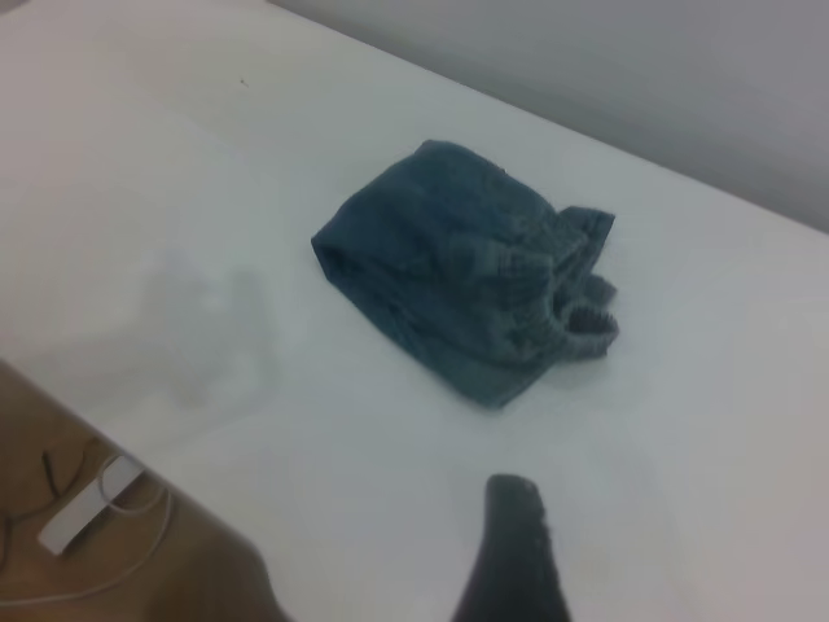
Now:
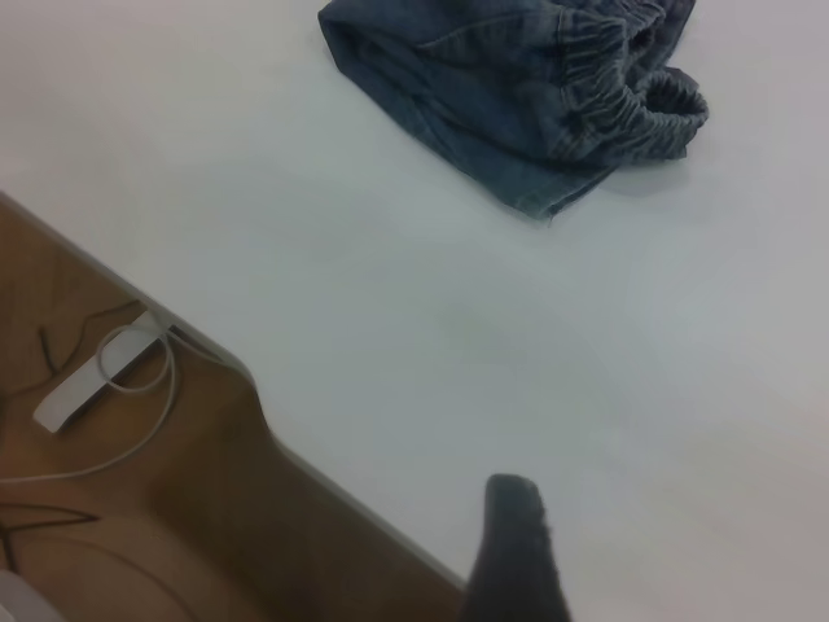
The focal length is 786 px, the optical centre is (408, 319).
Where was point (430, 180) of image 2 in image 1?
[404, 377]
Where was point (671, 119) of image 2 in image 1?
[589, 339]
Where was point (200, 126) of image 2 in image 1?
[216, 333]
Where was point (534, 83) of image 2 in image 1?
[483, 305]
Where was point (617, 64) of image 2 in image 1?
[545, 298]
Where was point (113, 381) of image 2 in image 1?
[113, 503]
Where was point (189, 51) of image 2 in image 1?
[206, 265]
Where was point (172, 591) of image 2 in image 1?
out of view
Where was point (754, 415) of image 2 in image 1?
[662, 579]
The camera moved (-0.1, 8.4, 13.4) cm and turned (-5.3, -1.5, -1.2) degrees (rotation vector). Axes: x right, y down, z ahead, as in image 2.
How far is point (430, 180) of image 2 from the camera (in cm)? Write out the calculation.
Same point in image 1: (404, 377)
Lens distortion: small
Without the rotation = (404, 377) rotated by (5.3, 1.5, 1.2) degrees = (424, 304)
Shift in y = 304 - 180 = 124 px
Pixels from centre = 304 - 319 = -15 px
Depth = (focal length × move down - pixels from centre × move ahead) / shift = (786 × 8.4 - (-15) × 13.4) / 124 = (6602.4 - (-201)) / 124 = 6803.4 / 124 = 54.9 cm
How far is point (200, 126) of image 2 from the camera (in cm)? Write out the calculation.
Same point in image 1: (216, 333)
Lens distortion: small
Without the rotation = (216, 333) rotated by (5.3, 1.5, 1.2) degrees = (238, 257)
Shift in y = 257 - 126 = 131 px
Pixels from centre = 257 - 319 = -62 px
Depth = (focal length × move down - pixels from centre × move ahead) / shift = (786 × 8.4 - (-62) × 13.4) / 131 = (6602.4 - (-830.8)) / 131 = 7433.2 / 131 = 56.7 cm
